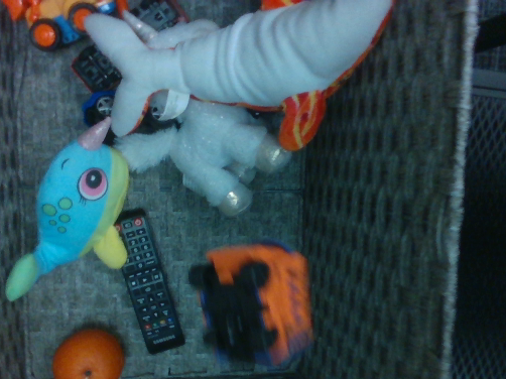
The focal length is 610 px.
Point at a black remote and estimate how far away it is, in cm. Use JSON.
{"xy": [148, 281], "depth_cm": 65.8}
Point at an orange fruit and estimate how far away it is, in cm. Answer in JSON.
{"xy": [89, 362], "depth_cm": 62.3}
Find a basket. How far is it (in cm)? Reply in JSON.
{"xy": [379, 202], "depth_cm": 49.6}
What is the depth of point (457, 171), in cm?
39.1
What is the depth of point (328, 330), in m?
0.611
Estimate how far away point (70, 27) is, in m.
0.600
